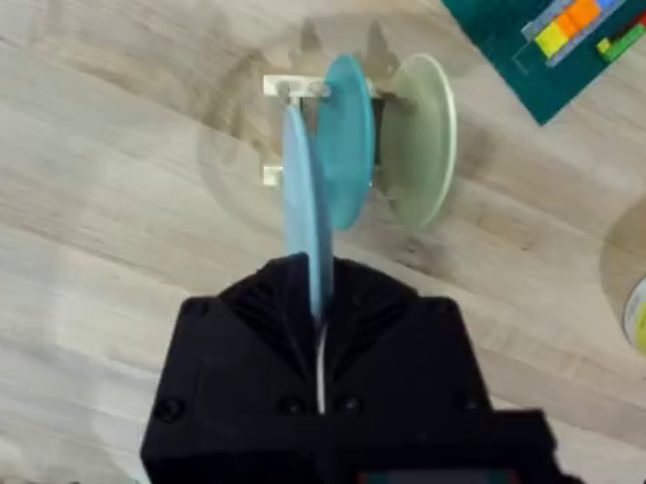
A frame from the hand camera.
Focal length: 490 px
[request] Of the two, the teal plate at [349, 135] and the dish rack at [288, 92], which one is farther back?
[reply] The more distant is the dish rack.
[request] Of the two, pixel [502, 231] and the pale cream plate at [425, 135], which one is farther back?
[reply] The more distant is pixel [502, 231].
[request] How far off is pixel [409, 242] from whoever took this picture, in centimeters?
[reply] I'd estimate 42.7 centimeters.
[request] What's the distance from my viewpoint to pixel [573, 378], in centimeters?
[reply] Approximately 49.4 centimeters.
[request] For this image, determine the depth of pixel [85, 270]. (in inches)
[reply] Estimated at 16.0 inches.
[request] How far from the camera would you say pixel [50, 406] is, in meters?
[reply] I'd say 0.445 meters.
